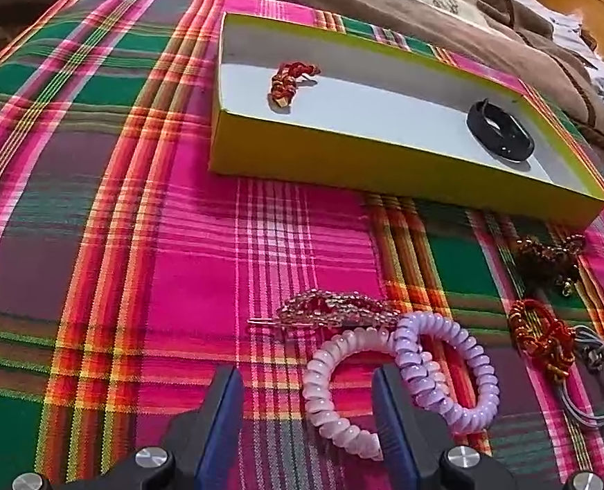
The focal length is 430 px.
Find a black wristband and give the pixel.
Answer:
(500, 128)

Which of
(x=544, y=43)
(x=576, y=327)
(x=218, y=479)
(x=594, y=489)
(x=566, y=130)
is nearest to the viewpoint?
(x=594, y=489)

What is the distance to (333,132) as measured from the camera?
0.19 m

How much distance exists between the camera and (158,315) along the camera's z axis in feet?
0.47

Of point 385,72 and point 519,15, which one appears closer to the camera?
point 385,72

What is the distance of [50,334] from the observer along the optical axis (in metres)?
0.12

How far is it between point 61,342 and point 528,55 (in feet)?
3.75

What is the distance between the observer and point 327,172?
20.8cm

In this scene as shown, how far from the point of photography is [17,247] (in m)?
0.14

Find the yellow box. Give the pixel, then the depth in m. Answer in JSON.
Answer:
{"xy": [386, 169], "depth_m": 0.210}

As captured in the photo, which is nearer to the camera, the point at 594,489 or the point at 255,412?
the point at 594,489

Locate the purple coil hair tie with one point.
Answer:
(455, 367)

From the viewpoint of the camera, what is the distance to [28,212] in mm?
153

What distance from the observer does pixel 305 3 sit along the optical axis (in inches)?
27.23

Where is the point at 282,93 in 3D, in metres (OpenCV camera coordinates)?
(-0.012, -0.094, 0.253)

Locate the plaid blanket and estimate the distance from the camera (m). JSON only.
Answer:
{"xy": [39, 232], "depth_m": 0.149}

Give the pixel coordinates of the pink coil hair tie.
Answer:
[341, 394]

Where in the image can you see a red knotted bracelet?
(289,83)

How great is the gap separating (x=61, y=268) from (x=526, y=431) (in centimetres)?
19.9

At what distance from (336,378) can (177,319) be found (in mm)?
60

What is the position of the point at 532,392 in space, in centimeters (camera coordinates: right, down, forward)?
(10.5, 6.6, 16.5)

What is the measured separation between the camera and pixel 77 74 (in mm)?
229

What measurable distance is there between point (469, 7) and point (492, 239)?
3.962 ft
